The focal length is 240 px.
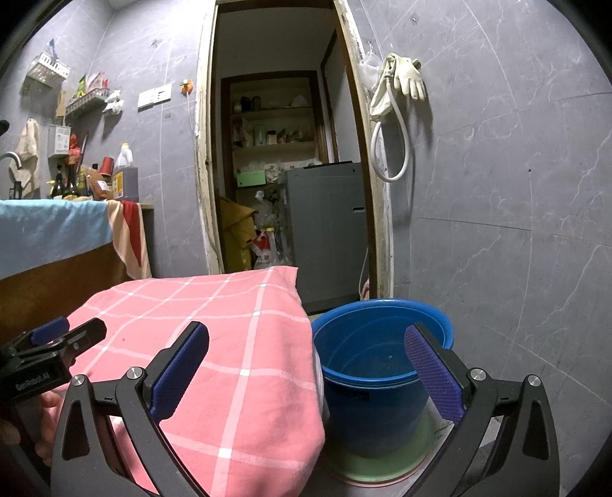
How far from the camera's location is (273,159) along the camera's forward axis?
2058mm

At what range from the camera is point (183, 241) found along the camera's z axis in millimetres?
844

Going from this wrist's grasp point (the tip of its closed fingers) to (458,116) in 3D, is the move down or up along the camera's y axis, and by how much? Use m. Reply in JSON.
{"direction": "up", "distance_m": 0.463}

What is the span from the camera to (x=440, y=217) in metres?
0.734

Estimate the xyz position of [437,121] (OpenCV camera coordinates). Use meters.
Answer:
(0.460, -0.459, 0.618)

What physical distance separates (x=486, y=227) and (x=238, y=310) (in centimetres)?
66.0

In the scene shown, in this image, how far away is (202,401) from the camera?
0.171 metres

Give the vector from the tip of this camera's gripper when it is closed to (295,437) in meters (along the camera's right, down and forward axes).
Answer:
(-0.009, 0.123, 0.030)

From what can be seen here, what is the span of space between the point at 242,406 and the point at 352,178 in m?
1.290

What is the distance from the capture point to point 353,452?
0.348m

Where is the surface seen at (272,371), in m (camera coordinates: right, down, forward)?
(-0.032, 0.122, 0.223)

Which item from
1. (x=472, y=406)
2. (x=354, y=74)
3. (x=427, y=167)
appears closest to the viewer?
(x=472, y=406)

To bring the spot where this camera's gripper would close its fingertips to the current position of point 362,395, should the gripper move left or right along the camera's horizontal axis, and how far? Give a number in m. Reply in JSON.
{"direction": "right", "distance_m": 0.082}

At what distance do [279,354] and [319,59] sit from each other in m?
2.443

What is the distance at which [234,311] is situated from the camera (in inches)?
13.02

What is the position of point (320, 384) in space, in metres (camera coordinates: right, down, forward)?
(0.020, 0.156, 0.253)

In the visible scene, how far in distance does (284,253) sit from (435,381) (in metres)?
1.658

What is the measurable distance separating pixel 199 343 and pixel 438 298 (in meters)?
0.900

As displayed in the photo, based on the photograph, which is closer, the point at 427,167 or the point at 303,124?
the point at 427,167

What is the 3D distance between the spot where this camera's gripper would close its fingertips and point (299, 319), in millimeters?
196

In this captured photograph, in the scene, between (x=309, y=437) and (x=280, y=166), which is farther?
(x=280, y=166)

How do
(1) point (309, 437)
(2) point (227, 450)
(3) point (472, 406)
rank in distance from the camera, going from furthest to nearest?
(1) point (309, 437) → (2) point (227, 450) → (3) point (472, 406)

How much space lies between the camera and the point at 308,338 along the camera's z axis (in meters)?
0.292

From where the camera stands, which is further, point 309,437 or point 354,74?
point 354,74

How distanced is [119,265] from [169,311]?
1.233 feet

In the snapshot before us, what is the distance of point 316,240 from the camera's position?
1289 millimetres

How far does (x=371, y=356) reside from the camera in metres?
0.515
